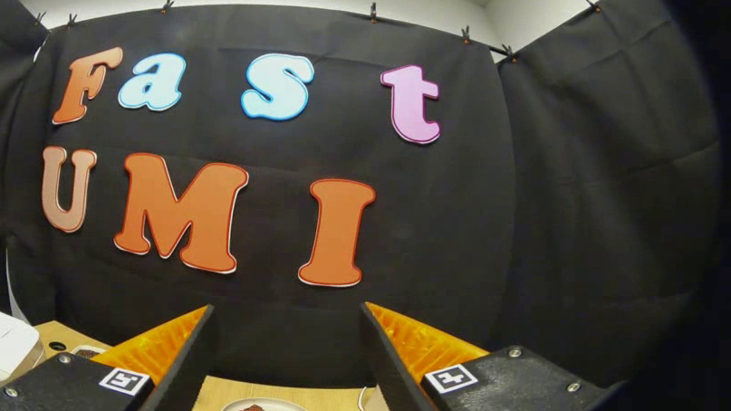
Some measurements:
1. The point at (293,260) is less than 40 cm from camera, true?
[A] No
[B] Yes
A
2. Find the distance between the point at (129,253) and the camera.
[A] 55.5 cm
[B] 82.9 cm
A
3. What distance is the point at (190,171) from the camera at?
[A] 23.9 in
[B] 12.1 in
A
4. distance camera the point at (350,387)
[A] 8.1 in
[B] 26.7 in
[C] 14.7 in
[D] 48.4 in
B
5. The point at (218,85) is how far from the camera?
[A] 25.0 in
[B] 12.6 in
A
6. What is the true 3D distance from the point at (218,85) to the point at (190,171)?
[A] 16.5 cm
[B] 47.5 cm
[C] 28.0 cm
C
